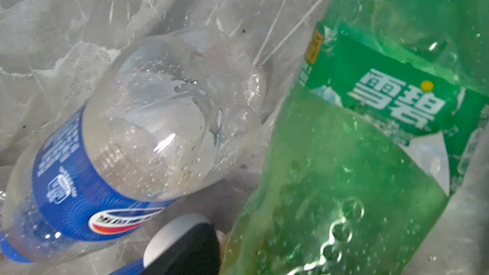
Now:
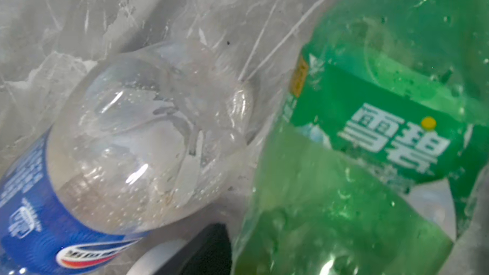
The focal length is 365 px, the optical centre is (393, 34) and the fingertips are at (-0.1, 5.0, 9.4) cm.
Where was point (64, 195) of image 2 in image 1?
[99, 162]
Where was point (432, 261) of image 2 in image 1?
[428, 211]
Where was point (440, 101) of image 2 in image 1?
[437, 68]
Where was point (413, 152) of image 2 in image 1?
[413, 110]
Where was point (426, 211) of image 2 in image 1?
[423, 162]
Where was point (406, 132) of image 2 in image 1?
[407, 93]
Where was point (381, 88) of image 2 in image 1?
[386, 56]
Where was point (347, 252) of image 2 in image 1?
[353, 197]
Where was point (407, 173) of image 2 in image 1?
[408, 128]
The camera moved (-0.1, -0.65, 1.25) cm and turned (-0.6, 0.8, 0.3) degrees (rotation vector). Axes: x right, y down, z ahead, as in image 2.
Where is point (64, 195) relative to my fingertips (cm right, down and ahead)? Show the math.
In image 1: (99, 162)
Lens distortion: small
With the camera's turn undone = (99, 162) rotated by (0.6, -0.8, -0.3) degrees = (92, 161)
Shift in y = 161 - 195 = -34 px
Pixels from centre = 161 - 34 = 127 px
Depth = (focal length * move down - pixels from centre * move ahead) / shift = (365 * (-0.65) - 127 * 1.25) / (-34) = (-237.25 - 158.75) / (-34) = -396 / (-34) = 11.6 cm
Right of the camera ~ -10.5 cm
Down from the camera ~ 4.8 cm
Offset = (right, down, depth) - fingertips = (-10.5, 4.8, 11.6) - (-0.1, 5.0, 9.4) = (-10.4, -0.2, 2.2) cm
If I closed now, would that point be between the fingertips? no
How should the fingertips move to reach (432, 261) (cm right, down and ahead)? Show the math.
In image 1: (428, 211)
Lens distortion: small
With the camera's turn undone = (428, 211) rotated by (0.6, -0.8, -0.3) degrees = (424, 206)
Shift in y = 206 - 261 = -55 px
Pixels from centre = 206 - 34 = 172 px
Depth = (focal length * move down - pixels from centre * move ahead) / shift = (365 * (-0.65) - 172 * 1.25) / (-55) = (-237.25 - 215) / (-55) = -452.25 / (-55) = 8.2 cm
Right of the camera ~ 0.9 cm
Down from the camera ~ 4.8 cm
Offset = (right, down, depth) - fingertips = (0.9, 4.8, 8.2) - (-0.1, 5.0, 9.4) = (1.0, -0.2, -1.2) cm
If I closed now, would that point be between the fingertips? yes
